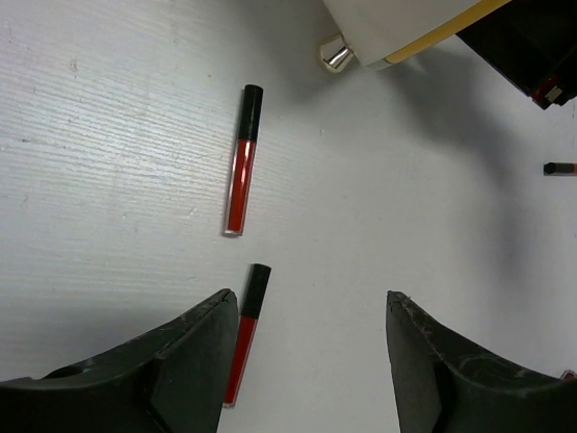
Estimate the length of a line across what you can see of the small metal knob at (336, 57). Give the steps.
Actual span ≈ 2.5 cm
Edge pixels: (325, 40), (343, 69)
Apparent span = √((343 - 325)² + (69 - 40)²) = 34 px
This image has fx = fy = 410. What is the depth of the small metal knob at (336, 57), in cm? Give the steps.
Distance = focal length × actual span / apparent span = 410 × 2.5 / 34 = 30.1 cm
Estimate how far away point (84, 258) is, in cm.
24.6
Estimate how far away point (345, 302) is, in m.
0.341
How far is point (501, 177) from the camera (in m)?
0.426
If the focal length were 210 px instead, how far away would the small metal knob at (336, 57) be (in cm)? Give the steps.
Distance = focal length × actual span / apparent span = 210 × 2.5 / 34 = 15.4 cm
